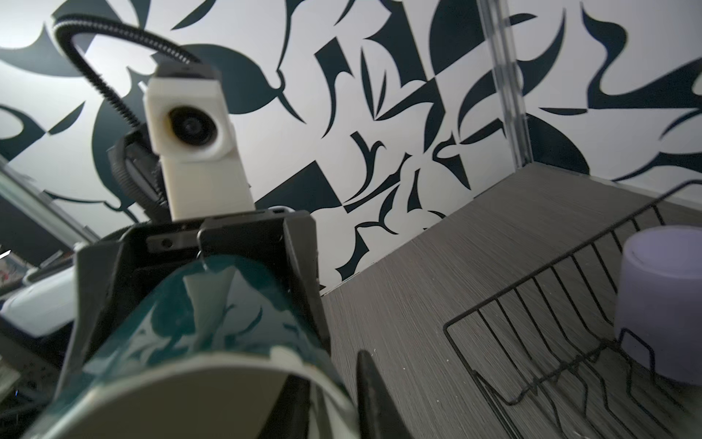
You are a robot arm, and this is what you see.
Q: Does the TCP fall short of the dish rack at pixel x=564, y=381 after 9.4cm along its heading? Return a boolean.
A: true
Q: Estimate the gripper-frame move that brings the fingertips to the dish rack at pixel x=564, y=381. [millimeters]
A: 288 right, then 215 down, then 123 forward
